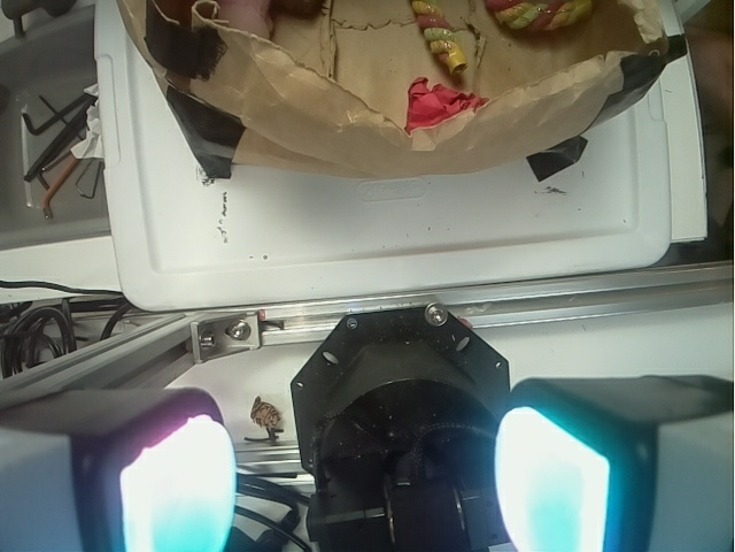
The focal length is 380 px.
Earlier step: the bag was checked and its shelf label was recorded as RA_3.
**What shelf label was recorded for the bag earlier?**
The shelf label recorded for the bag was RA_3.

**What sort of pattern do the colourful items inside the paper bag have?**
Twisted multicoloured stripes

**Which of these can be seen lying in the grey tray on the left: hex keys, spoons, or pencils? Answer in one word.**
Hex

**Can you estimate how far the spot at (365, 307) is from the aluminium rail at (574, 301)? Use a full sentence.**
Going straight from the aluminium rail at (574, 301) to the spot at (365, 307) covers 0.154 metres.

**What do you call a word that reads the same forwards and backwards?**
A palindrome

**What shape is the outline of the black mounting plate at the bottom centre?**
Roughly octagonal

